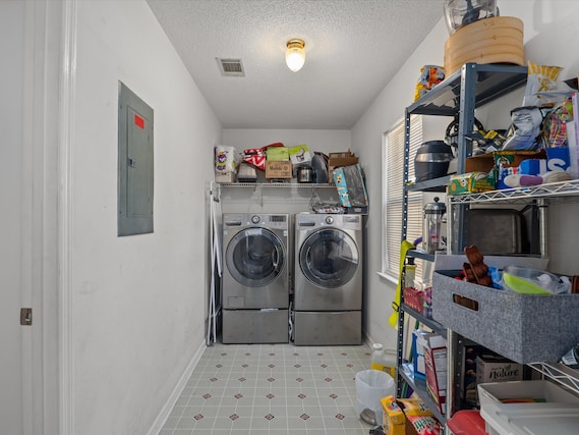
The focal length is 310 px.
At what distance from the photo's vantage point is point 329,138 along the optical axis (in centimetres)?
427

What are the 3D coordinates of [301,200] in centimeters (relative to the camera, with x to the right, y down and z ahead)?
(16, -23, 416)

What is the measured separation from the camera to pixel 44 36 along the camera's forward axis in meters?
1.05

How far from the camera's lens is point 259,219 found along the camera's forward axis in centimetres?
329

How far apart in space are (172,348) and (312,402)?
1058 mm

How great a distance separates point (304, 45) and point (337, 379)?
254 cm

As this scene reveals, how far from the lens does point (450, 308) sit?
3.39 ft

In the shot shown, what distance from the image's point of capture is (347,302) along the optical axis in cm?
328

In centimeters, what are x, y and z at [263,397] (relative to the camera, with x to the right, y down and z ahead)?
(-19, 130, 225)

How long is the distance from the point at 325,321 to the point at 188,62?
269 cm

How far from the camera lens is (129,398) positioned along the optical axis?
60.0 inches

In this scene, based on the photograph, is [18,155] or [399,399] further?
[399,399]

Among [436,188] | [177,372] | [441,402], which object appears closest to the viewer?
[441,402]

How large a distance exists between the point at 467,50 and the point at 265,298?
8.92 ft

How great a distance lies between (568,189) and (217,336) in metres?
3.32

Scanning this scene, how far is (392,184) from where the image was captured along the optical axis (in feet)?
9.26

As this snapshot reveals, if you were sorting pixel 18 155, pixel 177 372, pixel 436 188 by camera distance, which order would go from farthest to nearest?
pixel 177 372
pixel 436 188
pixel 18 155

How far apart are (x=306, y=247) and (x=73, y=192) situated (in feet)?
7.80

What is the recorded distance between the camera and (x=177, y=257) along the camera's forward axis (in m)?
2.29

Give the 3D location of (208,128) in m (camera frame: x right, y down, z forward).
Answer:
(-0.87, -0.95, 3.31)

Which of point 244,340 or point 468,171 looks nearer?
point 468,171

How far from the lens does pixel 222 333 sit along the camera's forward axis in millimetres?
3347
